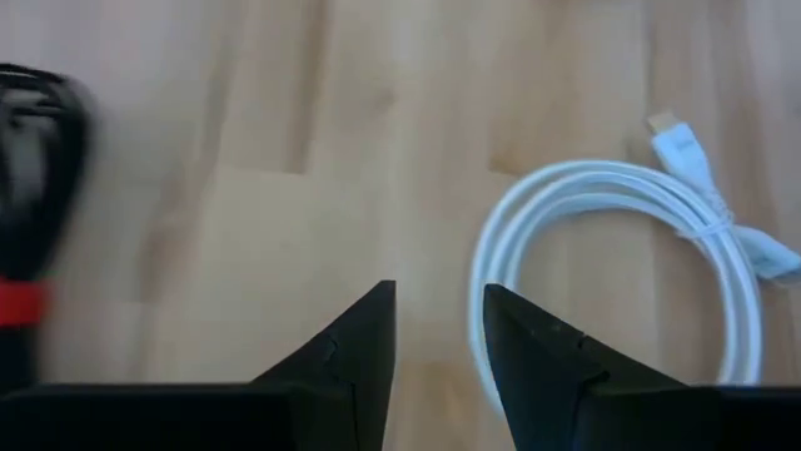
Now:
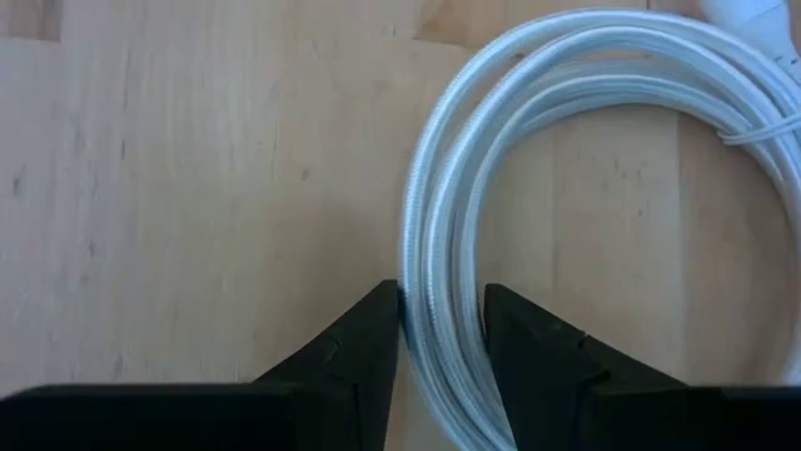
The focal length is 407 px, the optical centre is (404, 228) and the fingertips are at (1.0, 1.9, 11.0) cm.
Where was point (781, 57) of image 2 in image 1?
[705, 190]
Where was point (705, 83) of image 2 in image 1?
[658, 204]
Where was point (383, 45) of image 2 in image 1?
[470, 172]
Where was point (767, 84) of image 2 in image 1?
[693, 206]
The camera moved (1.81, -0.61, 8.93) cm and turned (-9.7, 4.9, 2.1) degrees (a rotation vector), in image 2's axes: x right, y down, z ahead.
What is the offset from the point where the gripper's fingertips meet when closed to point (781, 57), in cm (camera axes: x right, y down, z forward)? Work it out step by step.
Match in image 1: (705, 190)
Lens distortion: small
Without the rotation = (705, 190) rotated by (9.7, -4.9, -2.1) degrees = (660, 113)
Parallax in x = 660 − 781 = -121 px
Pixels from centre = 660 − 404 = 256 px
Depth = (focal length × move right − pixels from centre × move ahead) ÷ parallax = (407 × 1.81 − 256 × 8.93) ÷ (-121) = (736.67 − 2286.08) ÷ (-121) = -1549.41 ÷ (-121) = 12.8 cm
Right of the camera ≈ 12.0 cm
Down from the camera ≈ -5.5 cm
From the fingertips = (right, down, depth) − fingertips = (12.0, -5.5, 12.8) − (1.0, 1.9, 11.0) = (11.0, -7.4, 1.8) cm
Would the fingertips close on that exact spot? no
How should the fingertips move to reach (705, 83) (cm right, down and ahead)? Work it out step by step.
Match in image 1: (658, 204)
Lens distortion: small
Without the rotation = (658, 204) rotated by (9.7, -4.9, -2.1) degrees = (615, 128)
Parallax in x = 615 − 705 = -90 px
Pixels from centre = 615 − 404 = 211 px
Depth = (focal length × move right − pixels from centre × move ahead) ÷ parallax = (407 × 1.81 − 211 × 8.93) ÷ (-90) = (736.67 − 1884.23) ÷ (-90) = -1147.56 ÷ (-90) = 12.8 cm
Right of the camera = (x − centre x) × depth ÷ focal length = (705 − 404) × 12.8 ÷ 407 = 9.5 cm
Down from the camera = (y − centre y) × depth ÷ focal length = (83 − 228) × 12.8 ÷ 407 = -4.6 cm
From the fingertips = (right, down, depth) − fingertips = (9.5, -4.6, 12.8) − (1.0, 1.9, 11.0) = (8.5, -6.5, 1.8) cm
Would the fingertips close on that exact spot? no
